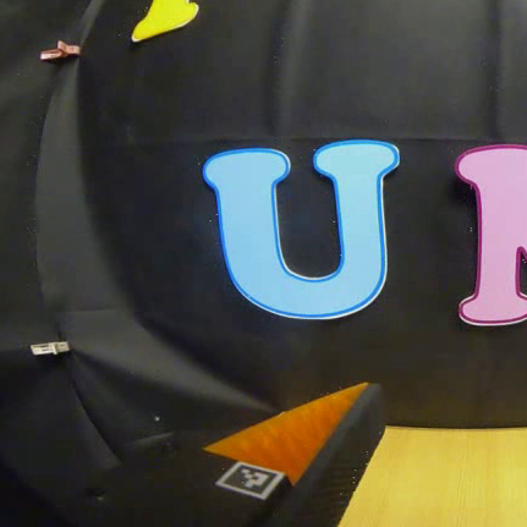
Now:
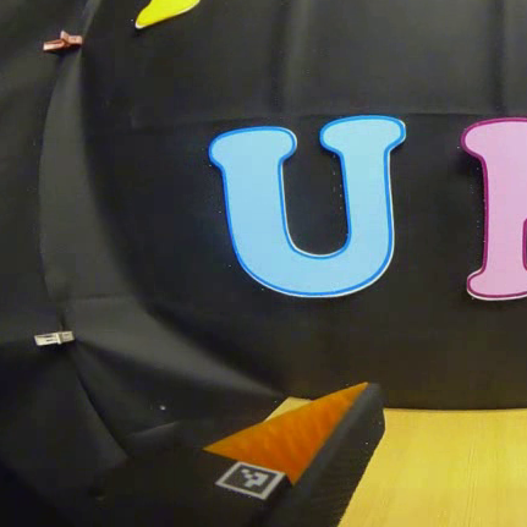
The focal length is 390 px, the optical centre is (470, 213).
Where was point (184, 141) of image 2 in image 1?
[179, 159]
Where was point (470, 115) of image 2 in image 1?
[464, 141]
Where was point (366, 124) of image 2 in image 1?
[359, 148]
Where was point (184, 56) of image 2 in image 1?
[179, 73]
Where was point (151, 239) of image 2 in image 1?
[146, 255]
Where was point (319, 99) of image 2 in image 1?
[313, 122]
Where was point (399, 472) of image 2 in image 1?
[392, 484]
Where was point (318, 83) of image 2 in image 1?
[312, 105]
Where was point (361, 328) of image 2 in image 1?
[354, 349]
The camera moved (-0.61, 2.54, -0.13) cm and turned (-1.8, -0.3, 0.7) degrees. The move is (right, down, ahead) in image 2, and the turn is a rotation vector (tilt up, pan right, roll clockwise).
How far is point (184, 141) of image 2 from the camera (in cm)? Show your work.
Same point in image 1: (179, 159)
Lens distortion: too large to triangulate
Depth ≈ 53.6 cm
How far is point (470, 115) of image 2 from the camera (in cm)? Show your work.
Same point in image 1: (464, 141)
Lens distortion: too large to triangulate
Depth ≈ 54.7 cm
